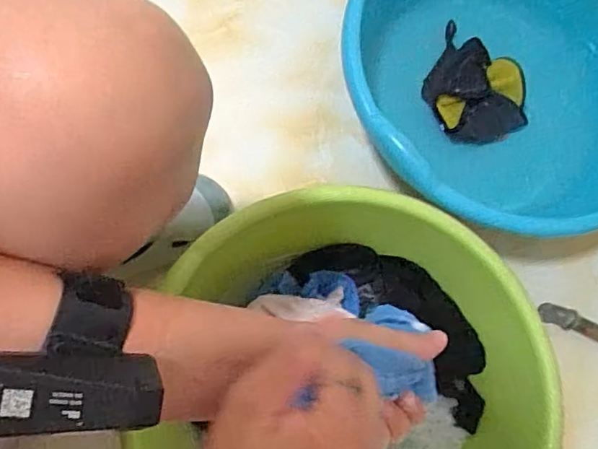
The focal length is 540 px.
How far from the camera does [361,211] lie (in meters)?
0.624

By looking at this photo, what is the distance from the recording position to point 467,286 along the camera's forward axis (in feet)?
2.159

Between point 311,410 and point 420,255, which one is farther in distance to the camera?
point 420,255

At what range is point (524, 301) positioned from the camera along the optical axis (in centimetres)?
62.4

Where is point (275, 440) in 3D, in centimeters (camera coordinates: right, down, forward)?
(-1.0, 9.5, 23.8)

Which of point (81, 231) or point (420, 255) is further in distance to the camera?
point (420, 255)

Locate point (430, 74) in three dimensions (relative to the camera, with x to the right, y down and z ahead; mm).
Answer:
(198, -226, 817)

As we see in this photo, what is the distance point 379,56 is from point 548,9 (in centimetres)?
28.0

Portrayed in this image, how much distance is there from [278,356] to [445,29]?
2.299 ft

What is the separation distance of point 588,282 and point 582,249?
0.162 feet

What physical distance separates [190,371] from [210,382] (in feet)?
0.041

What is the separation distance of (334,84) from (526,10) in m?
0.307

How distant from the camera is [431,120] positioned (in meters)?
0.799

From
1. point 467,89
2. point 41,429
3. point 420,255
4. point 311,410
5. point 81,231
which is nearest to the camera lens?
point 41,429

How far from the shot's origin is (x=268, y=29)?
85.2cm

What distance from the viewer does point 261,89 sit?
82.3 centimetres

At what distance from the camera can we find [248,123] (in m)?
0.809

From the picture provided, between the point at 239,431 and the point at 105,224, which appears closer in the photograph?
the point at 239,431

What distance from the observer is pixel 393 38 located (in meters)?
0.768

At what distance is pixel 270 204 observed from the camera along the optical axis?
612 millimetres

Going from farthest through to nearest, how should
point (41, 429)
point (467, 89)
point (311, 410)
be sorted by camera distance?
1. point (467, 89)
2. point (311, 410)
3. point (41, 429)

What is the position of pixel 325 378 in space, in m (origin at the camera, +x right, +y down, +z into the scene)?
(0.012, 0.071, 0.248)

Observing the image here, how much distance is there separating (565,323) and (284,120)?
1.607ft
